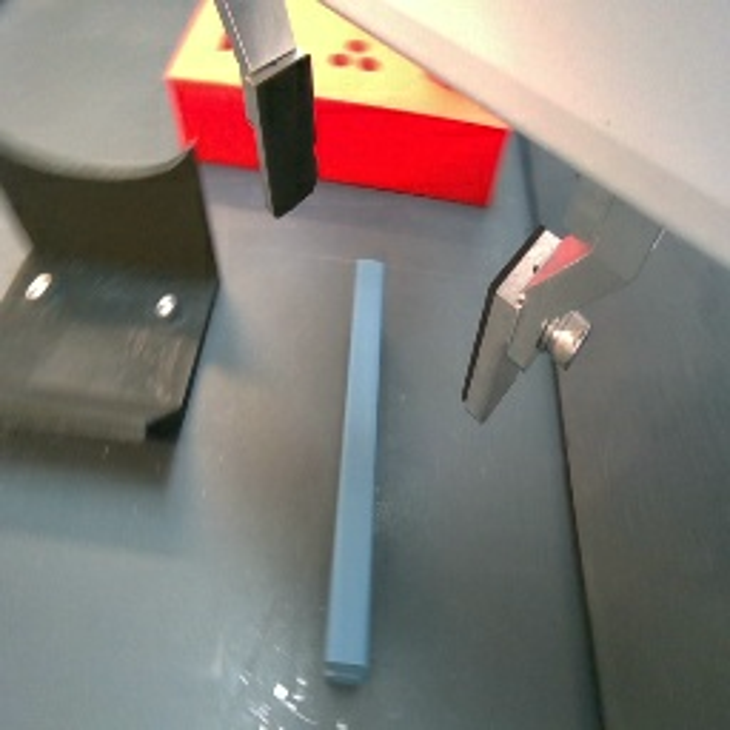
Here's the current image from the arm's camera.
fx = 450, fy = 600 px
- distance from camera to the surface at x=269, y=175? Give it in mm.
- 167 mm
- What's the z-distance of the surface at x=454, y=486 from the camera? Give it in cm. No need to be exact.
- 23 cm
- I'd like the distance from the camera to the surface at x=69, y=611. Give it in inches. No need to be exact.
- 8 in
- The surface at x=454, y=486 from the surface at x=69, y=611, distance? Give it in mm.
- 184 mm
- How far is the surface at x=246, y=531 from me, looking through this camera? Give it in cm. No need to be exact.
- 21 cm
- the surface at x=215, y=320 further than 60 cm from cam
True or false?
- false
